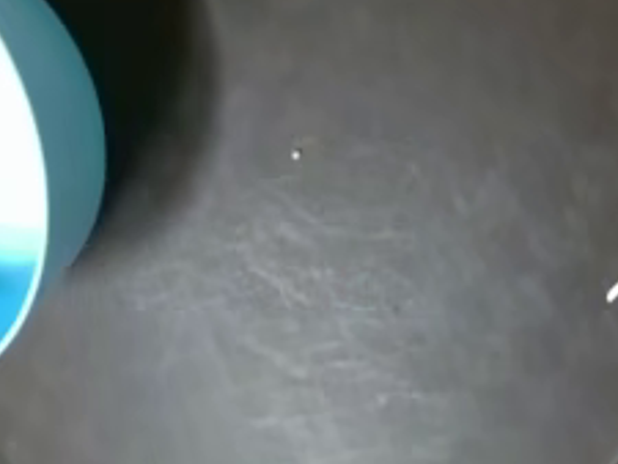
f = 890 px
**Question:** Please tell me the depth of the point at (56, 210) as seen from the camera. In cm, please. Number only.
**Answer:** 19.7

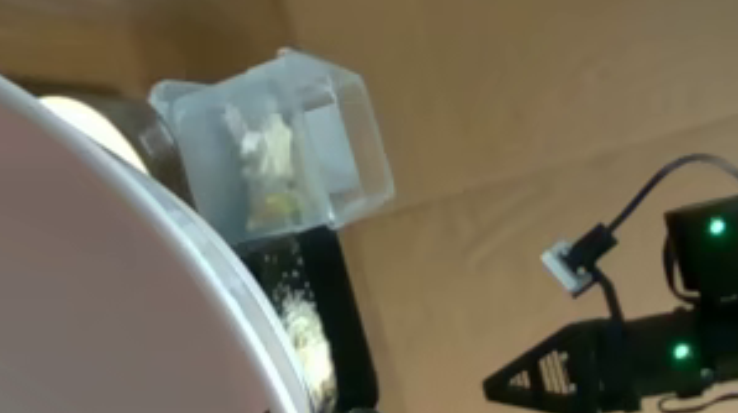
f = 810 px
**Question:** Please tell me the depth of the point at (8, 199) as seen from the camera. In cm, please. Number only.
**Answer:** 11.2

